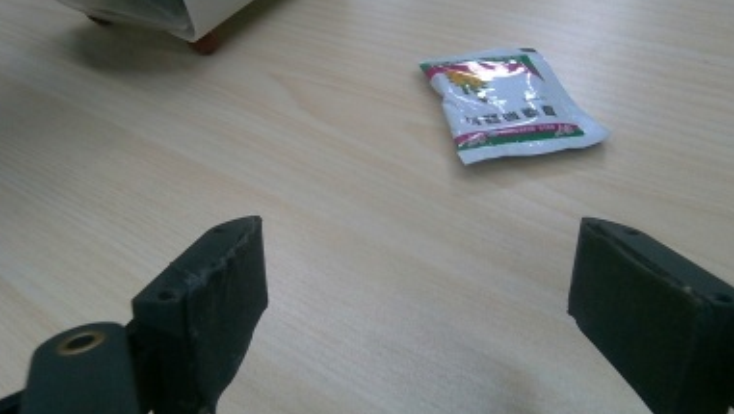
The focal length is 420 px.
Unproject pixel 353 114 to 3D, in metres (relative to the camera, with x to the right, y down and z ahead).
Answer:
(-0.006, -0.045, 0.205)

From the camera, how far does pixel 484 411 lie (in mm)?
120

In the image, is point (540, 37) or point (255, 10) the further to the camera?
point (255, 10)

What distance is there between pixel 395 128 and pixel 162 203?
0.107 meters

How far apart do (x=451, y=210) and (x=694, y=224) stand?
0.298 feet

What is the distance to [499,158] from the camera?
0.591 ft

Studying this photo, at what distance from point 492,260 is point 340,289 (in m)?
0.056

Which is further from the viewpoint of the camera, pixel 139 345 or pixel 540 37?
pixel 540 37

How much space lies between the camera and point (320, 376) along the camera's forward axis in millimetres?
130

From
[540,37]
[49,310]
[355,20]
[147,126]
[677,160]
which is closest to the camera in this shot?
[49,310]

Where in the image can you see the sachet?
(509, 104)

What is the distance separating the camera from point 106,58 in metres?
0.252

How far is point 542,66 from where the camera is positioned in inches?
8.48

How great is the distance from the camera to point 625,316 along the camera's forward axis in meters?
0.074

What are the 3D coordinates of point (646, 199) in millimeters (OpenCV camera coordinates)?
(111, -3, 162)

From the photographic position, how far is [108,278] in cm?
15.8

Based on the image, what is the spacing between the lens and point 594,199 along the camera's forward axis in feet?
0.538

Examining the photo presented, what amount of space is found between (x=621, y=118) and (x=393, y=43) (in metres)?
0.126
